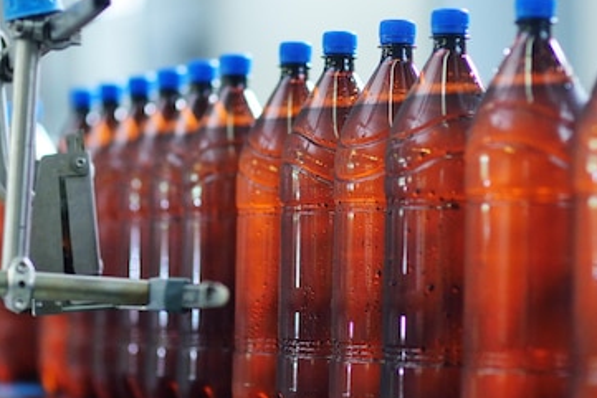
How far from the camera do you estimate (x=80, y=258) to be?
5.61 feet

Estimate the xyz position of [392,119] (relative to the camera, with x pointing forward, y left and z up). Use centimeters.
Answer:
(155, -10, 9)

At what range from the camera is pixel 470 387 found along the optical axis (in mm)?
1396

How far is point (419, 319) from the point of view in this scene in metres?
1.48

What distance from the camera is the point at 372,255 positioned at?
157cm

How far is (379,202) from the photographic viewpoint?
1.56m

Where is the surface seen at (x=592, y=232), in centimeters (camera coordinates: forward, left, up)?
(128, -27, -3)

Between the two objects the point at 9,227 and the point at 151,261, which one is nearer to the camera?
the point at 9,227

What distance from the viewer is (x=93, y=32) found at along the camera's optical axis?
7.94 m

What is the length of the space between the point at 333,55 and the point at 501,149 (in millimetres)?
340

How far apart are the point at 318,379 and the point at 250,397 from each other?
0.14 meters

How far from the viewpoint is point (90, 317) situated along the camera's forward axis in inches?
85.8

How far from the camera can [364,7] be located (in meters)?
4.86

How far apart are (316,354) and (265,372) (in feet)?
0.41

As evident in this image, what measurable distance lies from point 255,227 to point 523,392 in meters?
0.53

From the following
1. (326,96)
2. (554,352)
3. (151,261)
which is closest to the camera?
(554,352)

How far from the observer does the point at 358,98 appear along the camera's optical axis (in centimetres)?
161

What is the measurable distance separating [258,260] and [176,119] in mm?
337

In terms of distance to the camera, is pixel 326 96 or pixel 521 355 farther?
pixel 326 96

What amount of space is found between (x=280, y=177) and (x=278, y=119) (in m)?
0.07

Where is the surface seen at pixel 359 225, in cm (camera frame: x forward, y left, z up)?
(157, -7, -3)

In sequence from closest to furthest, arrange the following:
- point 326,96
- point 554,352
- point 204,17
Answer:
point 554,352 < point 326,96 < point 204,17
